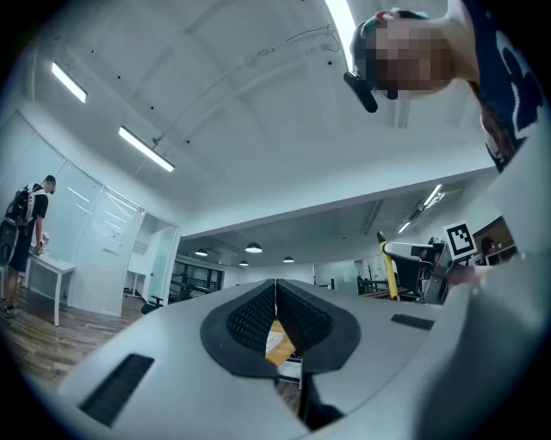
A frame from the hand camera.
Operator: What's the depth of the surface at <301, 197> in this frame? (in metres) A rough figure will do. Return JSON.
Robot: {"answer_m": 1.91}
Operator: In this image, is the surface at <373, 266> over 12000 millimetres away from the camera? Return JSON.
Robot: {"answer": false}
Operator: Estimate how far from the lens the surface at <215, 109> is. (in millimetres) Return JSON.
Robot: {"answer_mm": 1859}
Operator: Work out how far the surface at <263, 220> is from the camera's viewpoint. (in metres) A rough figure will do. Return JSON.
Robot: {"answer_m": 2.15}
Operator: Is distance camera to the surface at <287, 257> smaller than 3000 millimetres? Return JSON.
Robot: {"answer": false}
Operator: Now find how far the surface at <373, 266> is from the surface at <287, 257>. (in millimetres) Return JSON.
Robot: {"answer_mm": 4654}
